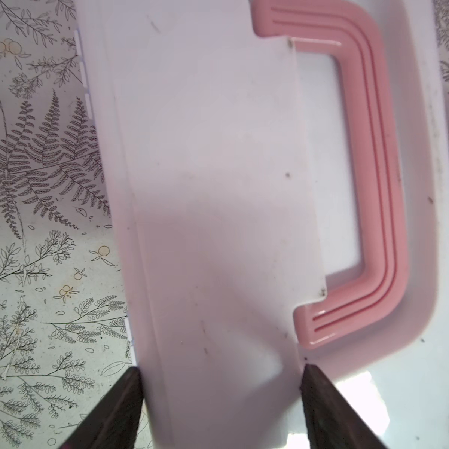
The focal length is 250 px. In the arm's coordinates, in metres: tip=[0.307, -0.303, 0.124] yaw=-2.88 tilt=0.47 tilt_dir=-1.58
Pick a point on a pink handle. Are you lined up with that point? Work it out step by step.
Pink handle: at (329, 27)
Going straight down, the gripper lands at: (220, 380)
Error right in the picture: about 0.042 m
Error up in the picture: about 0.124 m
Picture right, in the arm's axes = (cos(yaw), sin(yaw)) = (cos(-2.88), sin(-2.88)) = (-0.966, -0.259)
Picture up, in the arm's axes = (-sin(yaw), cos(yaw)) = (0.259, -0.966)
Move = error right * picture right + error up * picture up = 0.042 * (-0.966, -0.259) + 0.124 * (0.259, -0.966) = (-0.008, -0.131) m
Target = tip + move = (0.307, -0.303) + (-0.008, -0.131) = (0.299, -0.434) m
Distance to move = sqrt((-0.008)^2 + (-0.131)^2) = 0.131 m
Lined up (within 0.02 m)? 0.131 >= 0.02, so no
